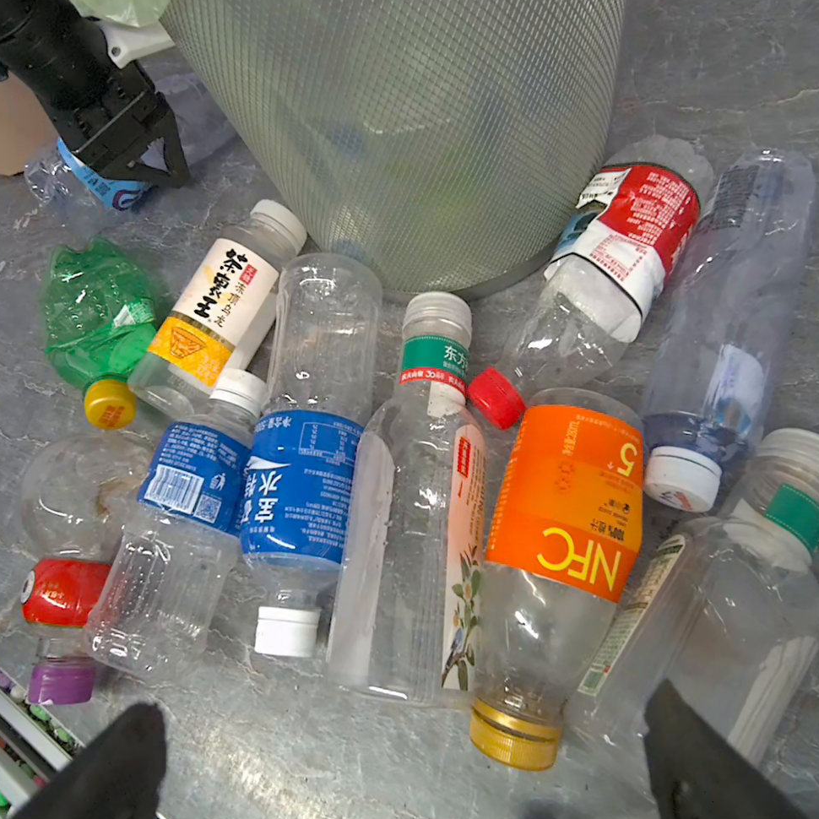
Hand placement for shoving the orange-label bottle at column 567, row 526 away from the gripper: left or right side of it, from the camera's view?
left
If x increases rightward in the image, is the image x of the crushed green bottle at column 100, row 294 minus the image x of the orange-label bottle at column 567, row 526 negative or positive?
negative
If the orange-label bottle at column 567, row 526 and the crushed green bottle at column 100, row 294 swapped places, would the orange-label bottle at column 567, row 526 end up farther from the camera than it is now?
yes
If you ran a tape measure from the lens to each object, which of the orange-label bottle at column 567, row 526 or the crushed green bottle at column 100, row 294 would give the larger reading?
the crushed green bottle
